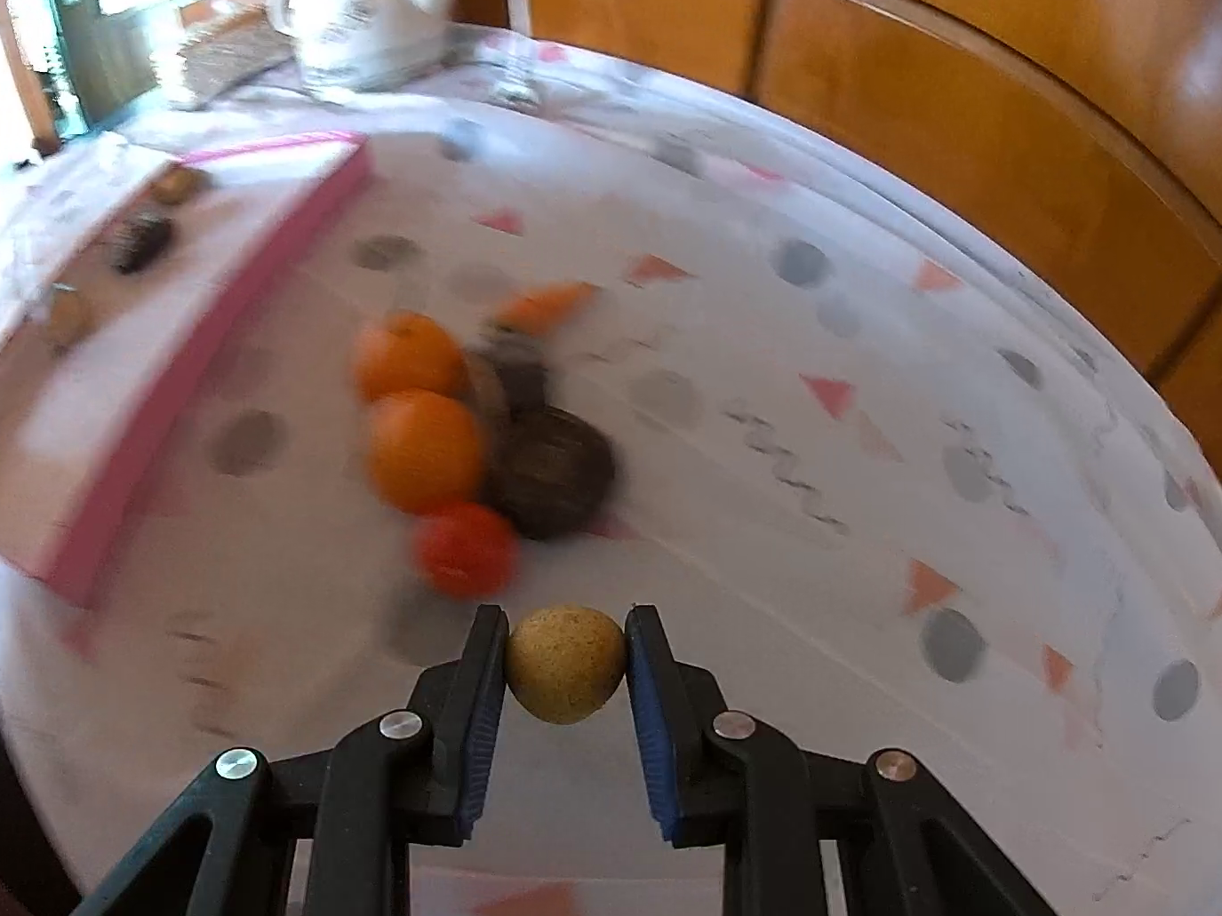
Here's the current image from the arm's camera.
Give your best guess for how wide the red tomato near column 466, row 549 is.
a. 14 millimeters
b. 3 millimeters
c. 31 millimeters
d. 7 millimeters
Answer: c. 31 millimeters
Please determine how far apart the dark round fruit near column 550, row 469 and the red tomato near column 466, row 549 are.
a. 74 millimeters
b. 37 millimeters
Answer: b. 37 millimeters
what is distance between the small tan round fruit near column 564, row 674 and the carrot near column 543, row 304
a. 161 millimeters
b. 316 millimeters
Answer: a. 161 millimeters
